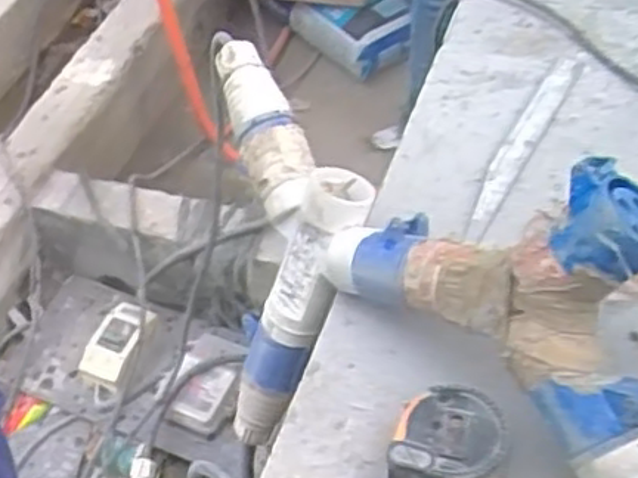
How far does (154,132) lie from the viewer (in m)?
1.772

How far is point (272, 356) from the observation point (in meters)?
0.711

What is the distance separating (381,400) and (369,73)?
1.257 metres

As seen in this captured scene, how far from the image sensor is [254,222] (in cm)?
135.7

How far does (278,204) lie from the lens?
680mm

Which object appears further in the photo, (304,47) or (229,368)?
(304,47)

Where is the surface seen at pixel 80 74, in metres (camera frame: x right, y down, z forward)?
(-0.434, -0.300, 1.617)

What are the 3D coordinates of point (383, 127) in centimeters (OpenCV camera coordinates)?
(11.8, -20.5, 166.8)

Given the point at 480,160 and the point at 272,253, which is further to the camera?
the point at 272,253

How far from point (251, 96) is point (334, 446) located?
28.6 centimetres

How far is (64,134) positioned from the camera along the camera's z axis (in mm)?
1559

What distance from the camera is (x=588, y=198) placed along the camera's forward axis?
19.32 inches

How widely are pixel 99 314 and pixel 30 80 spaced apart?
30.48 inches

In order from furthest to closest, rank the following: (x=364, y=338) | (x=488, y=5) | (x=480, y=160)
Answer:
(x=488, y=5)
(x=480, y=160)
(x=364, y=338)

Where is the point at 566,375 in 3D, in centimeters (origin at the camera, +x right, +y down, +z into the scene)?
(13.7, 7.6, 50.7)

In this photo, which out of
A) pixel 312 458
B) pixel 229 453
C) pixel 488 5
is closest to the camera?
pixel 312 458

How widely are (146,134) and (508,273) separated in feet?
4.421

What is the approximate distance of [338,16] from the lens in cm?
175.9

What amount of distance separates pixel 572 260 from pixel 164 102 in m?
1.386

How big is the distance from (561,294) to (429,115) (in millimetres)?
308

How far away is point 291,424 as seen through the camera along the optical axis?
590mm

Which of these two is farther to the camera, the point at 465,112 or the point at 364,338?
the point at 465,112

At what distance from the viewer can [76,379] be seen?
139.7 cm
